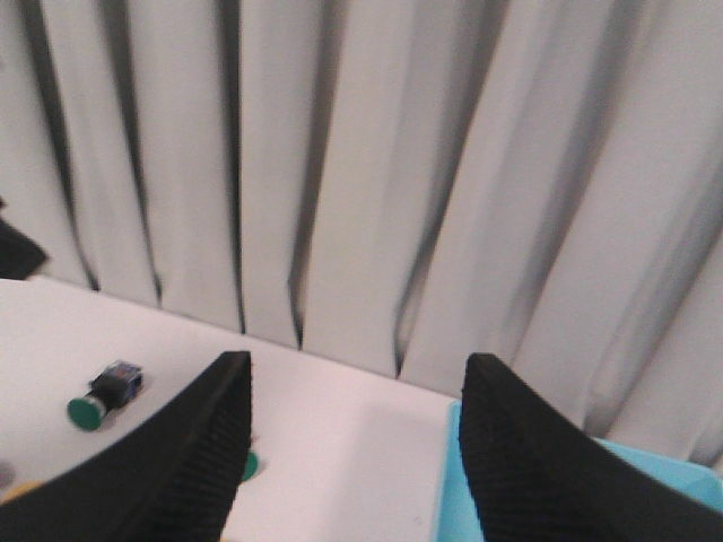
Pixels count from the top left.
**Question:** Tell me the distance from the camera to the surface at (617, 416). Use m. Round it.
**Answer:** Approximately 0.63m.

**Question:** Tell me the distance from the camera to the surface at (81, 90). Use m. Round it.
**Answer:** Approximately 0.57m.

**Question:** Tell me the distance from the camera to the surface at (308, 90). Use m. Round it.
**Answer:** Approximately 0.53m.

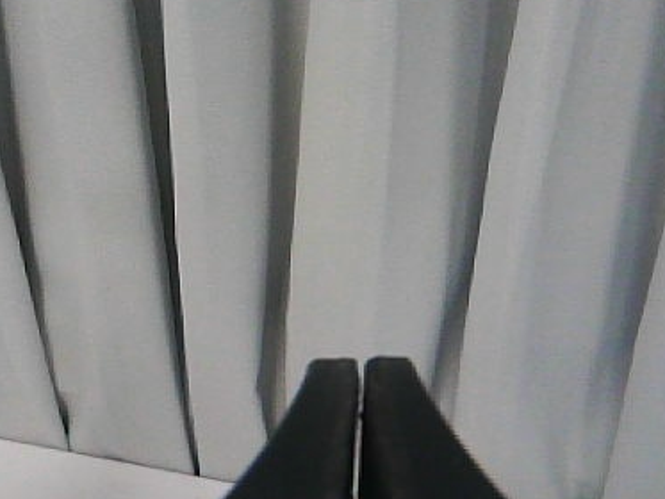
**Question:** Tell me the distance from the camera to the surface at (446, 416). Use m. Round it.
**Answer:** Approximately 0.67m.

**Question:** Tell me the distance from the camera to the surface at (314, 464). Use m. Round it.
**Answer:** Approximately 0.09m.

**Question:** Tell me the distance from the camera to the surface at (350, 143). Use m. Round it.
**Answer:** Approximately 0.56m.

